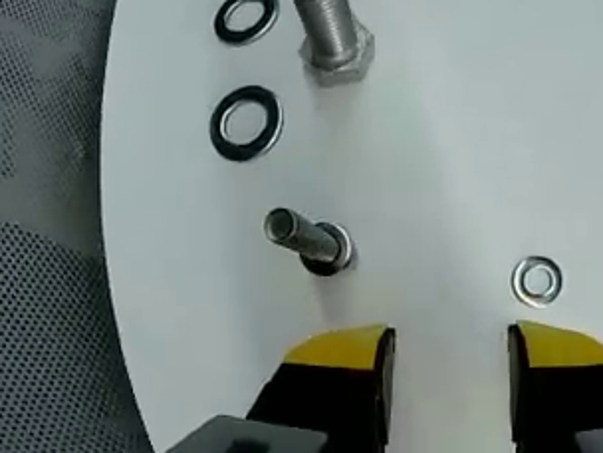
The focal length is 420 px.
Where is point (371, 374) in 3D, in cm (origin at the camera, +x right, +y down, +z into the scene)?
(1.4, 3.5, 9.4)

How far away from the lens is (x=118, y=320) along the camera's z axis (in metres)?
0.188

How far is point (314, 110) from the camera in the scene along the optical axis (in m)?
0.176

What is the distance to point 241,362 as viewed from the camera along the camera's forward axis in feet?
0.548

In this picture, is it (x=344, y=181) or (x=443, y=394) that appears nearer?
(x=443, y=394)

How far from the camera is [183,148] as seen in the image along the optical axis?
192 millimetres

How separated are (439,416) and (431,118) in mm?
119

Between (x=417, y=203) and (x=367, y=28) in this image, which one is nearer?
(x=417, y=203)

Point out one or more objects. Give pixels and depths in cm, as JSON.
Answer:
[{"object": "small washer", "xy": [536, 281], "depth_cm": 13.8}]

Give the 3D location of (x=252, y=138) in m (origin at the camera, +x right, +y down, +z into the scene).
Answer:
(-0.022, -0.037, 0.181)

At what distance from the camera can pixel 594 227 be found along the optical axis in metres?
0.134

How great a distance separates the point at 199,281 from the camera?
7.01 inches

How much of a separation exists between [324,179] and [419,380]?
0.086 m

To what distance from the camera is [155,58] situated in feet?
0.692

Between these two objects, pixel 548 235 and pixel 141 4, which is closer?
pixel 548 235

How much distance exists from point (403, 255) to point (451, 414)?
64 millimetres

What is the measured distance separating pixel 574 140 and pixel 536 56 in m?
0.043

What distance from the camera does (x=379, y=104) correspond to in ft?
0.550
